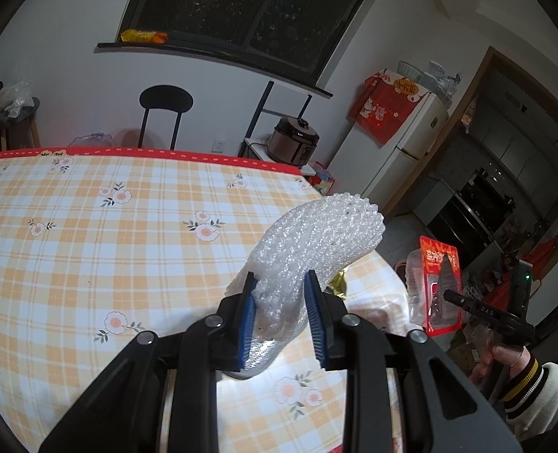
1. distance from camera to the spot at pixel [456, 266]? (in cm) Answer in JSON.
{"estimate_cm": 28.8}
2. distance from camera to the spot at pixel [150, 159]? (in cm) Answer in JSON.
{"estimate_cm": 43.4}
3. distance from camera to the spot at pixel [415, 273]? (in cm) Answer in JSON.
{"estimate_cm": 27.1}
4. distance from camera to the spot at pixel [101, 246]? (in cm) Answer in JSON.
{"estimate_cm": 25.6}
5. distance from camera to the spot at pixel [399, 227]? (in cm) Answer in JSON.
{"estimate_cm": 257.4}
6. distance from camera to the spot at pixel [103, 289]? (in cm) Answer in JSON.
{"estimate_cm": 22.0}
